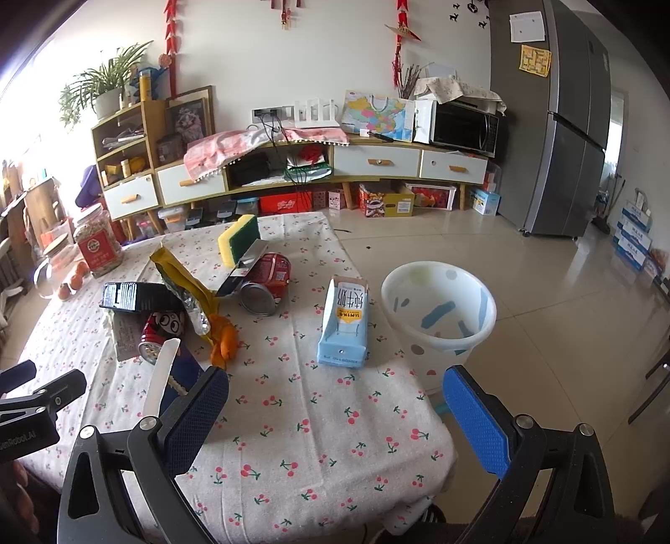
- distance from camera to the pale-blue carton seen at [346, 327]: 26.6 cm
- camera range to the white bin seen at [440, 310]: 49.2 cm
- point [129, 294] observed depth: 22.4 cm
- point [395, 337] z distance from camera: 30.8 cm
- true distance the pale-blue carton seen at [346, 327] to the white bin seen at [440, 310]: 30.1 cm
- point [333, 223] observed depth: 126.1 cm
- camera range to point [279, 178]: 119.9 cm
- range to point [304, 209]: 135.1 cm
